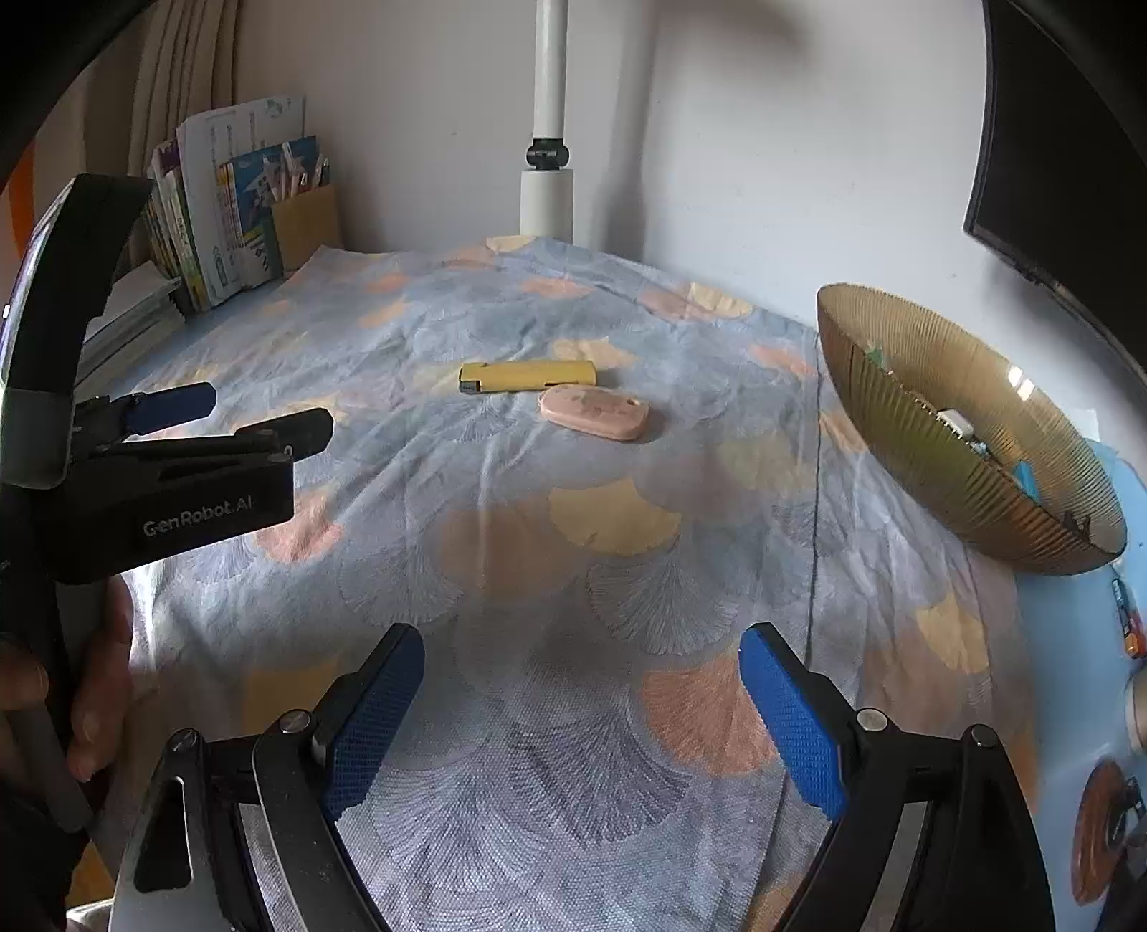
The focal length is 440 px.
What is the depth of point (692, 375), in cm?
26.8
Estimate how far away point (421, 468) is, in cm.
20.0
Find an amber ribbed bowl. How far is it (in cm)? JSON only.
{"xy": [953, 437], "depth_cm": 12.5}
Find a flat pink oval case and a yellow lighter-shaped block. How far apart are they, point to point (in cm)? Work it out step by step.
Flat pink oval case: at (594, 412), depth ≈ 21.9 cm
Yellow lighter-shaped block: at (528, 376), depth ≈ 24.2 cm
Offset in the image plane ≈ 4.5 cm
Depth offset = 24.2 - 21.9 = 2.3 cm
Total distance = √(offset in the image plane² + depth offset²) = √(4.5² + 2.3²) = 5.1 cm
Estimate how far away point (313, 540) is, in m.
0.167
